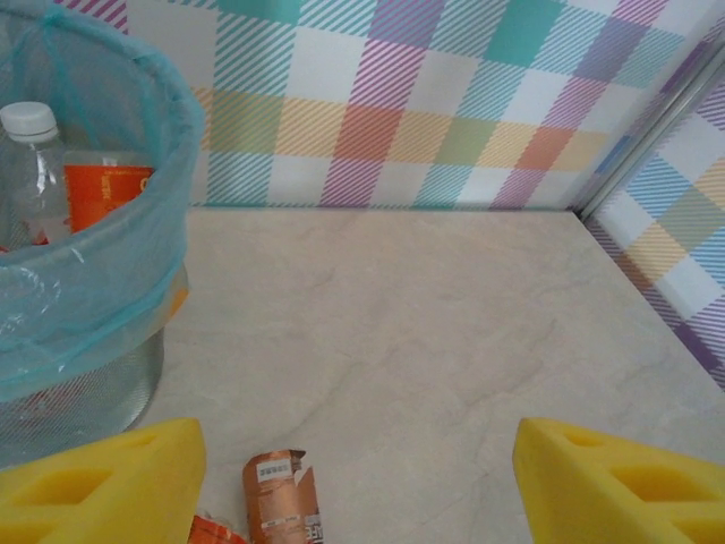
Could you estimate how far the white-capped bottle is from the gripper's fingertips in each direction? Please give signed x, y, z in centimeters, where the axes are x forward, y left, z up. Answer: (24.3, 24.6, 11.5)
